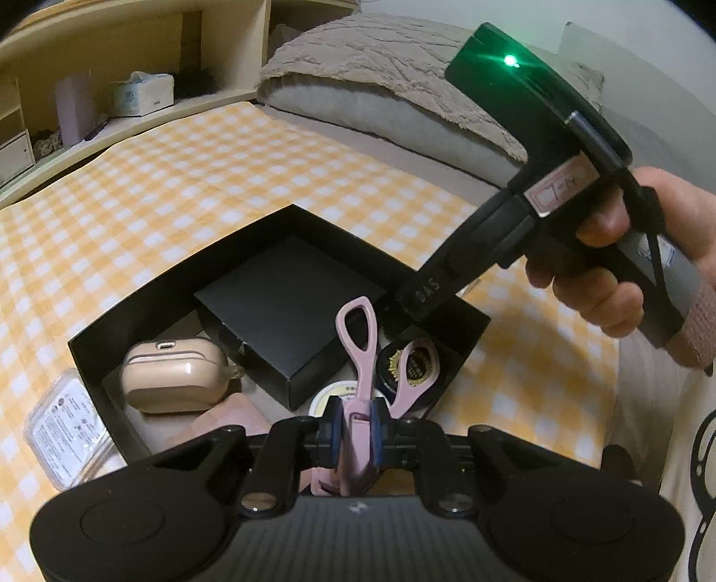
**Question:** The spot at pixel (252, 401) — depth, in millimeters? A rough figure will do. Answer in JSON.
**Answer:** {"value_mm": 209}

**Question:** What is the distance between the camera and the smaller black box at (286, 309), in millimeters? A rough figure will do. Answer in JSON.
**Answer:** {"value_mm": 208}

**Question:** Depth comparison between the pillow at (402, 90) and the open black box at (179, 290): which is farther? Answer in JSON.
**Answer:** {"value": "pillow"}

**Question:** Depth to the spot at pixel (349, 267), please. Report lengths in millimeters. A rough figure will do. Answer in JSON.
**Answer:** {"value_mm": 238}

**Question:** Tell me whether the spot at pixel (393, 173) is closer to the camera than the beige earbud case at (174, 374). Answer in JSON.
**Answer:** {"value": false}

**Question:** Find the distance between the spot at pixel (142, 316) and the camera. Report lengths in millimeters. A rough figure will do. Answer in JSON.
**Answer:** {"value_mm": 190}

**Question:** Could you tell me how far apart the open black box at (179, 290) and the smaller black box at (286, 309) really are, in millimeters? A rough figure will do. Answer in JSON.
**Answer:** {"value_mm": 78}

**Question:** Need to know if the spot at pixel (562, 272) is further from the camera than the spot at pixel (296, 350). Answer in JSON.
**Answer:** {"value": false}

